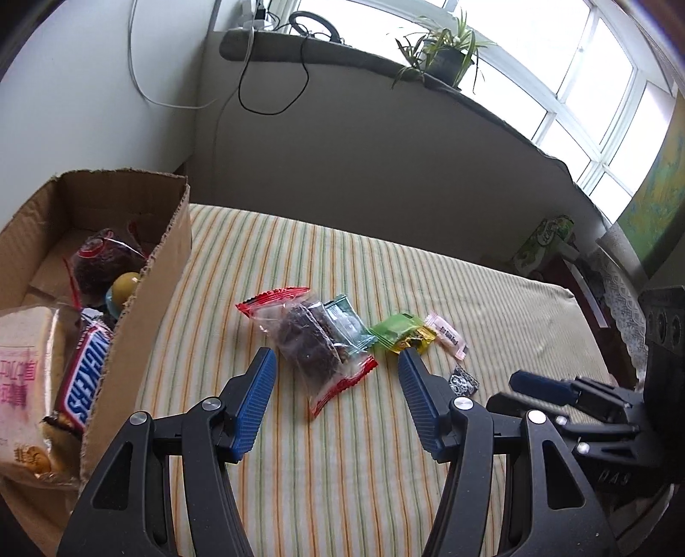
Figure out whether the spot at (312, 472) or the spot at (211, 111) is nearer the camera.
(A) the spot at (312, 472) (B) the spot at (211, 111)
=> A
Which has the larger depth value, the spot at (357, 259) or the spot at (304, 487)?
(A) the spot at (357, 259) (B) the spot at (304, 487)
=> A
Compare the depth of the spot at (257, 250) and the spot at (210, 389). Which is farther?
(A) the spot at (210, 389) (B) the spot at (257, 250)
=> B
